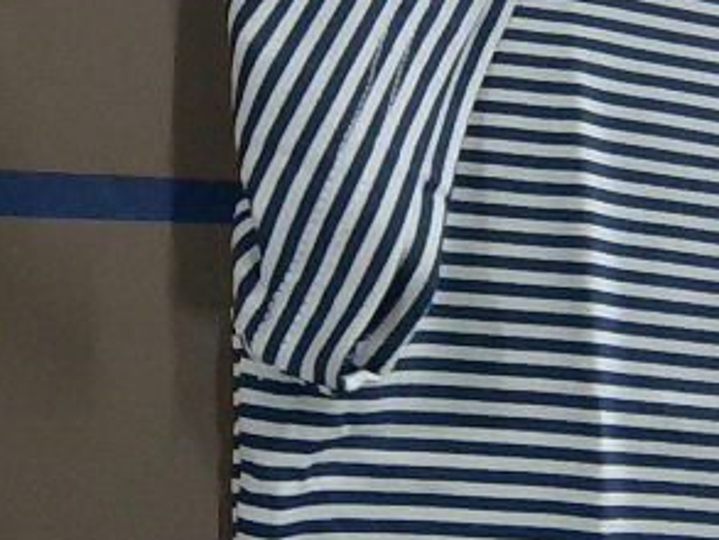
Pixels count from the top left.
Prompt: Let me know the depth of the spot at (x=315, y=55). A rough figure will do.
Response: about 25 centimeters

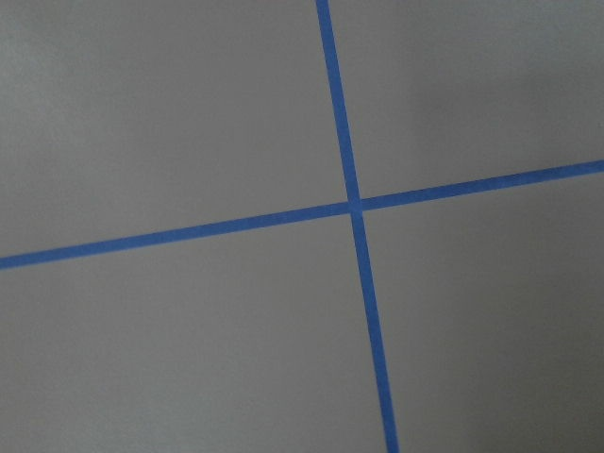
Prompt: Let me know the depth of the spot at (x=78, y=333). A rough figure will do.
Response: about 36 centimeters

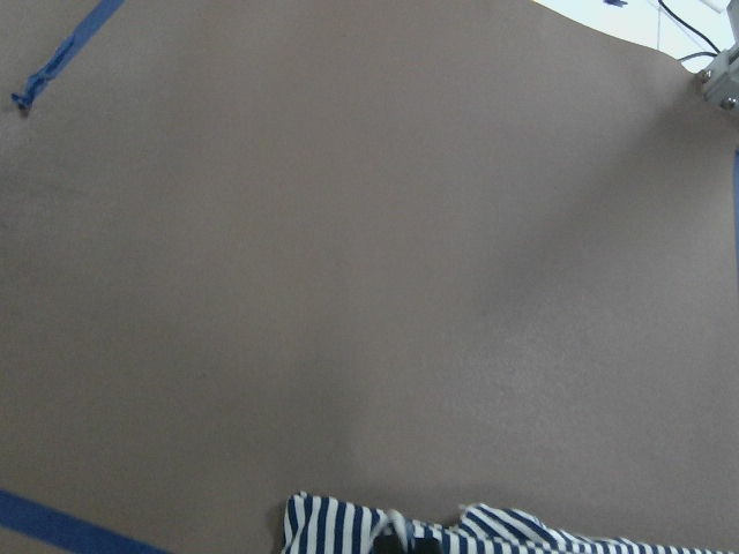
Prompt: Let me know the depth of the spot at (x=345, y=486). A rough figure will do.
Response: about 22 centimeters

